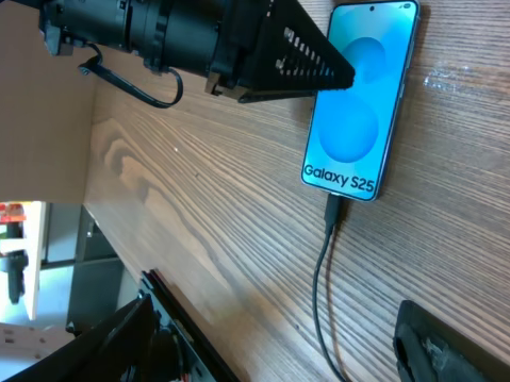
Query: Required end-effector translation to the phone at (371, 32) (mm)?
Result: 70 millimeters right, 72 millimeters up, 208 millimeters forward
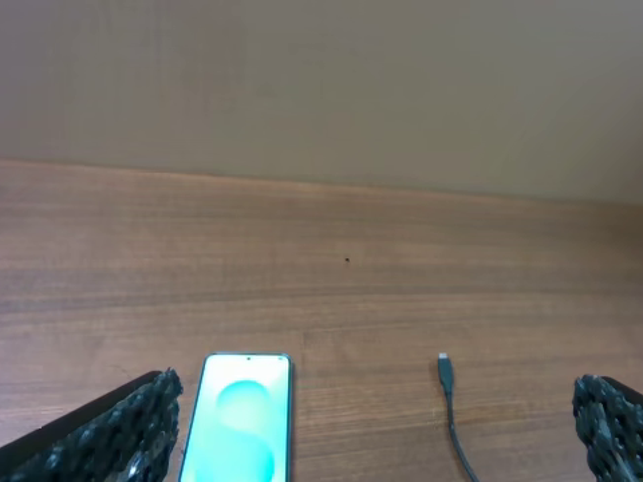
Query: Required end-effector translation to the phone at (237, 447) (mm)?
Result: 101 millimeters left, 187 millimeters down, 134 millimeters forward
